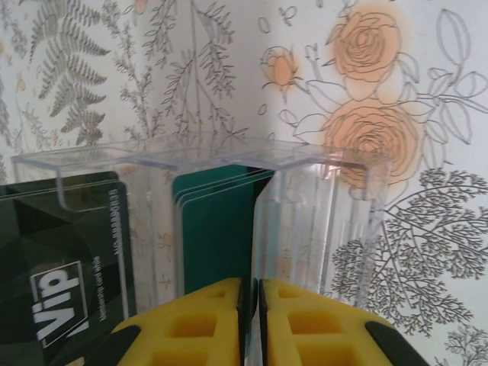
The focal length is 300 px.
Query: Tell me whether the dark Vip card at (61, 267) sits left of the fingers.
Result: yes
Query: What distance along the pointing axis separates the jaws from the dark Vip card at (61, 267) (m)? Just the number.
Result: 0.01
